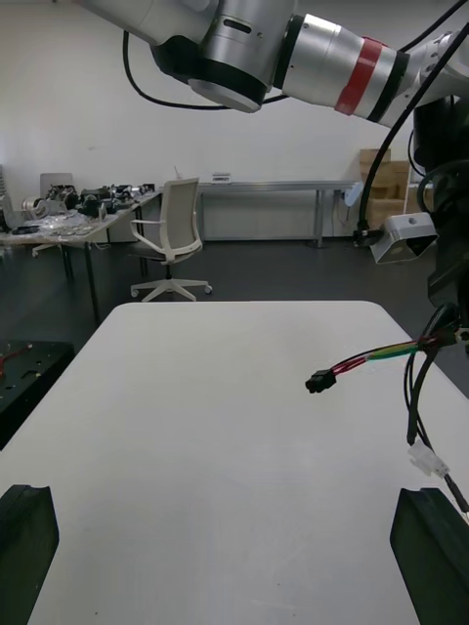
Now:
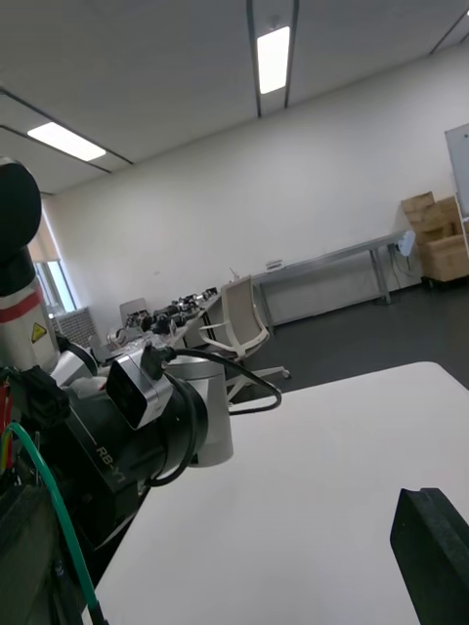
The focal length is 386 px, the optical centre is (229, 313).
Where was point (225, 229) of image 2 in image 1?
[178, 122]
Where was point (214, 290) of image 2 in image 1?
[152, 187]
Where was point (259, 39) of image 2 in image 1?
out of view
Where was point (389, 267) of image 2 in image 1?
[329, 212]
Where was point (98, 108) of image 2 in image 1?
out of view
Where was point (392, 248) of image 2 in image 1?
[337, 195]
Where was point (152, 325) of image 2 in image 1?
[78, 205]
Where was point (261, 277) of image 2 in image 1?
[204, 186]
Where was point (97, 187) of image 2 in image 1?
[34, 15]
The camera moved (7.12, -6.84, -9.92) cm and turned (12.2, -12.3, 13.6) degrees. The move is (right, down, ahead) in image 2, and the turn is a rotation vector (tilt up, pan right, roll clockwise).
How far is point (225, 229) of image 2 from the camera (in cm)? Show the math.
In image 1: (178, 122)
Lens distortion: small
Without the rotation = (178, 122) rotated by (-12.2, 12.3, -13.6) degrees = (231, 223)
Parallax in x = 231 - 225 = 6 px, too small to triangulate
Depth by eye ≈ 517.7 cm
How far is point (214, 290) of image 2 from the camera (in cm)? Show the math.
In image 1: (152, 187)
Lens distortion: small
Without the rotation = (152, 187) rotated by (-12.2, 12.3, -13.6) degrees = (221, 285)
Parallax in x = 221 - 214 = 7 px, too small to triangulate
Depth by eye ≈ 507.5 cm
